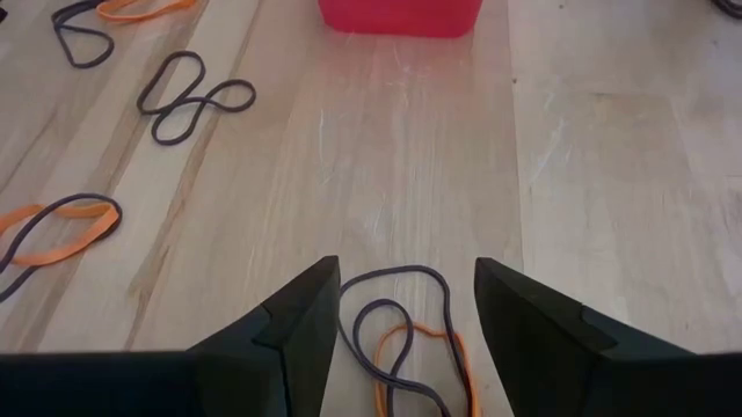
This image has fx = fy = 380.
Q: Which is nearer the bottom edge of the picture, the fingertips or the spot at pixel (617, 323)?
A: The spot at pixel (617, 323).
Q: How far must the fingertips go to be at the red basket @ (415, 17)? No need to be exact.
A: 8 inches.
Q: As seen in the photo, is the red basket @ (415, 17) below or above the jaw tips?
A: Above.
